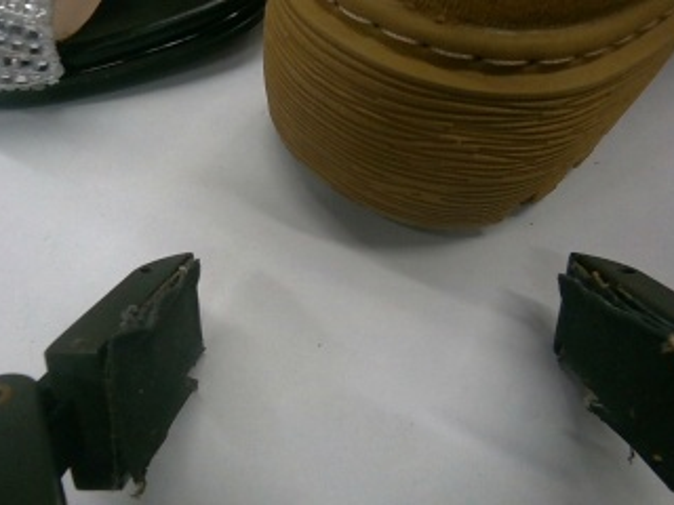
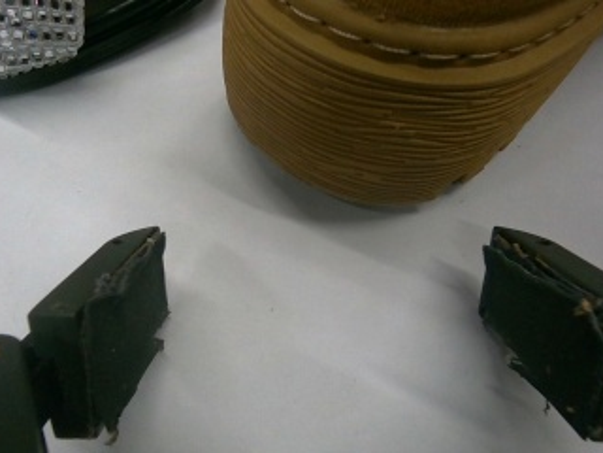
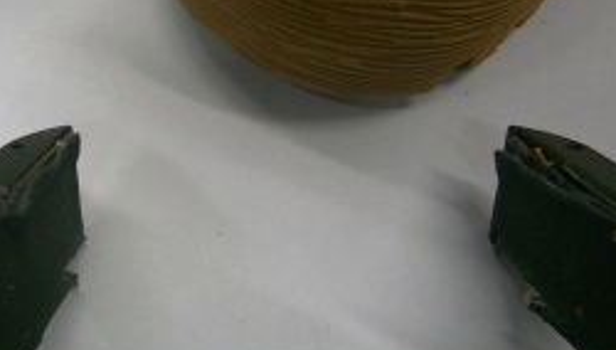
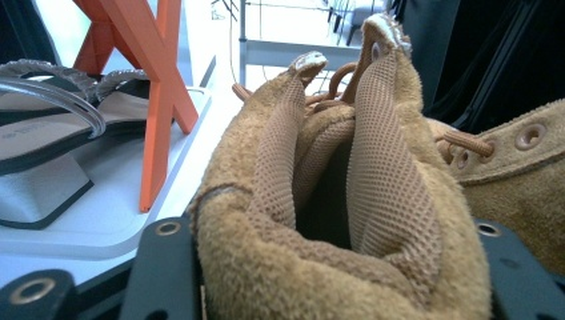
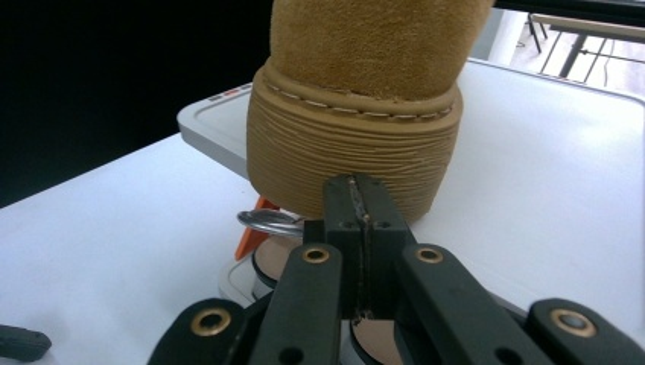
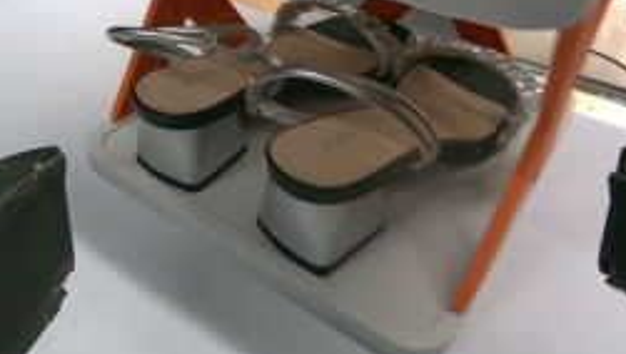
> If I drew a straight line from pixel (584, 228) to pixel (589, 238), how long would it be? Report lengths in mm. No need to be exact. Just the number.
7
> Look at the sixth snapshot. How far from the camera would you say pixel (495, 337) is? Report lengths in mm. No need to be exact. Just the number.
259
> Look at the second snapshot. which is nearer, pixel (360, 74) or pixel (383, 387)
pixel (360, 74)
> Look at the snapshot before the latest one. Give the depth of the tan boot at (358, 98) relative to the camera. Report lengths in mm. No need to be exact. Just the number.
97
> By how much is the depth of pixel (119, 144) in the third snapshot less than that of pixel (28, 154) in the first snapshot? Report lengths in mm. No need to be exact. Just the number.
22
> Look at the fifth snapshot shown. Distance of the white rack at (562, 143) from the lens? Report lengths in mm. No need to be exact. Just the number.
187
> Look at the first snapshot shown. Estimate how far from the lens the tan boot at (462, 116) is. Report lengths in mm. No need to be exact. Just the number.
78
